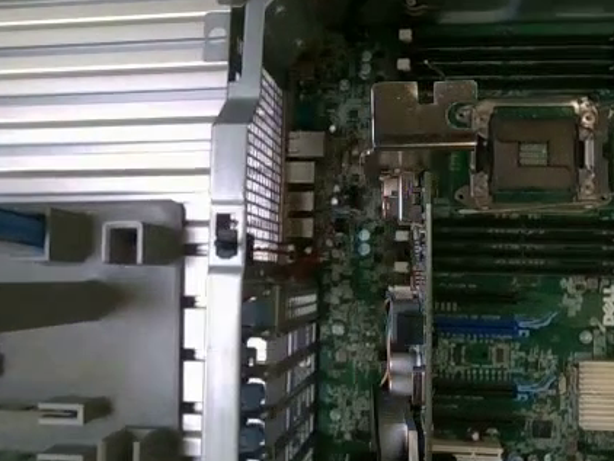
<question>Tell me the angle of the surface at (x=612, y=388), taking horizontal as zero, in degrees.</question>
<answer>Roughly 2 degrees.</answer>
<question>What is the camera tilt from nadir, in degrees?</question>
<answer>Roughly 15 degrees.</answer>
